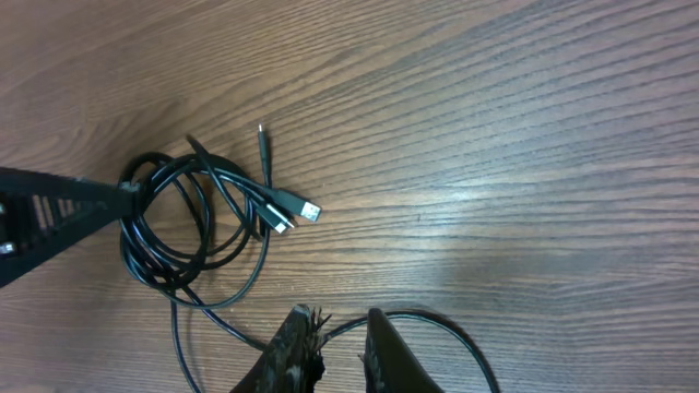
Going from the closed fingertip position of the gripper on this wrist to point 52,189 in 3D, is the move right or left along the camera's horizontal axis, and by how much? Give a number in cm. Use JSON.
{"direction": "left", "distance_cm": 16.8}

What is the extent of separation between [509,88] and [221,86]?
0.245 m

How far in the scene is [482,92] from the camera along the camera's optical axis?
0.801ft

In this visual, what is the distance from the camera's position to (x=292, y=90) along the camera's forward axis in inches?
11.80

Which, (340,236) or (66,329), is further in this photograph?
(66,329)

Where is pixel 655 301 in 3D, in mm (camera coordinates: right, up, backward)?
(179, -62, -203)

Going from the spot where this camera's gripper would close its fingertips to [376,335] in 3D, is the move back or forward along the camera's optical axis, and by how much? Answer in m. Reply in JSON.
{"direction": "back", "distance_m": 0.019}

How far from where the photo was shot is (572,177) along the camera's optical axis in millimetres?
222

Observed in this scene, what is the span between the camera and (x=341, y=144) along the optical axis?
280 mm

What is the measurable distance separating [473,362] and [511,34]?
0.735 ft

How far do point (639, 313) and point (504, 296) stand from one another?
73 mm

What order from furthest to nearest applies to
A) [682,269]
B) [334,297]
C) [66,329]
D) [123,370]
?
[66,329]
[123,370]
[334,297]
[682,269]

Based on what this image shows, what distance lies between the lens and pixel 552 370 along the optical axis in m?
0.220

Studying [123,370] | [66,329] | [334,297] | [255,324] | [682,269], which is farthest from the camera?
[66,329]

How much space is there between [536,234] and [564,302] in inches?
1.77

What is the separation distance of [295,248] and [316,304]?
4.7cm

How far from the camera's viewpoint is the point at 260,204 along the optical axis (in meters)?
0.287

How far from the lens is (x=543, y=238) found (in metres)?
0.226

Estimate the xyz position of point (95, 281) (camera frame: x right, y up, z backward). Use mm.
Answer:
(-268, -92, -374)

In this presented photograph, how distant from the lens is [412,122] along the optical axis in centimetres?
26.1

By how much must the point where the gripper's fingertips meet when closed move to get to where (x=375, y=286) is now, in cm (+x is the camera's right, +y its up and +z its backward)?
(2.1, -3.4, -16.9)

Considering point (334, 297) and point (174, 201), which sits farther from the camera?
point (174, 201)

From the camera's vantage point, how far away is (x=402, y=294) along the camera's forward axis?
25.6cm

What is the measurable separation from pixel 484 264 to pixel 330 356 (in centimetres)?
13.6

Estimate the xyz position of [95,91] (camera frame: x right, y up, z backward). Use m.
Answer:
(-0.282, 0.116, -0.393)

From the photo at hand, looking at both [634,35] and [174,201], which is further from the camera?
[174,201]

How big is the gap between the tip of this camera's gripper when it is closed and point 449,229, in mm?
169
